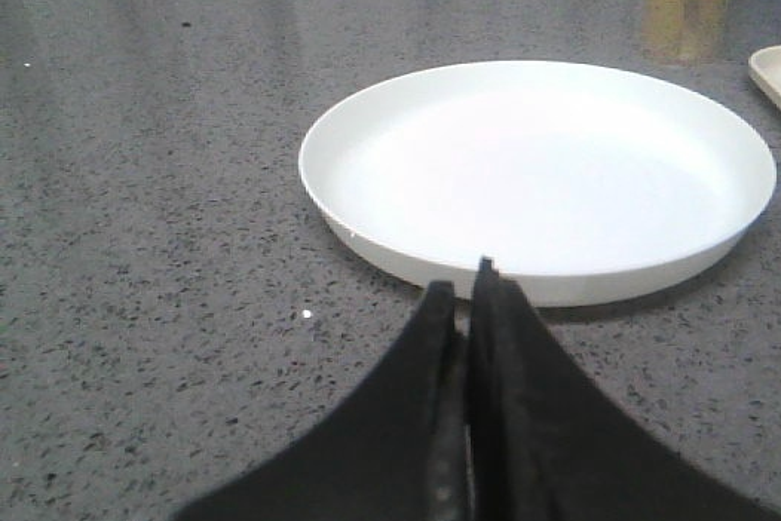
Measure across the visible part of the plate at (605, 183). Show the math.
Actual size ≈ 16.9 cm
Edges: (303, 183), (774, 183)
Size in the image = 774 − 303 = 471 px
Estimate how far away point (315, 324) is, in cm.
22.5
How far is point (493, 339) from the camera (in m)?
0.098
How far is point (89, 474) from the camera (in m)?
0.176
